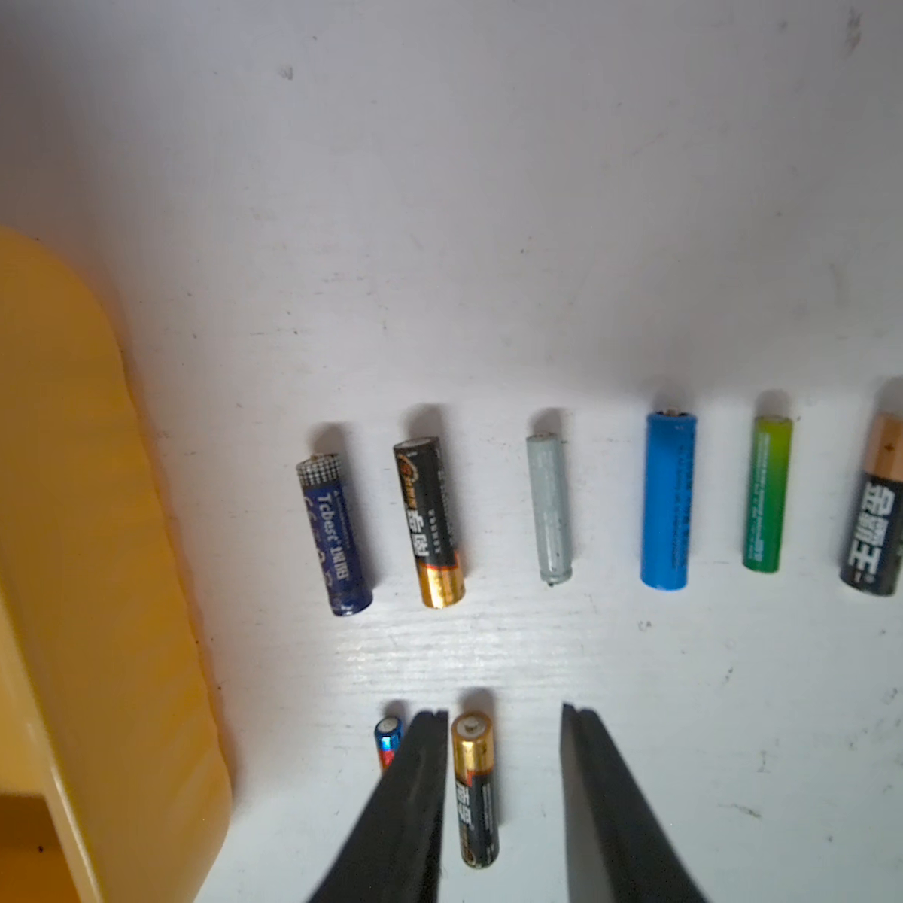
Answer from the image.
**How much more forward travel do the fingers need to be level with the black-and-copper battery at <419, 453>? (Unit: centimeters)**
6.9 centimeters

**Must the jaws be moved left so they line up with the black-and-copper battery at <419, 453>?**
yes

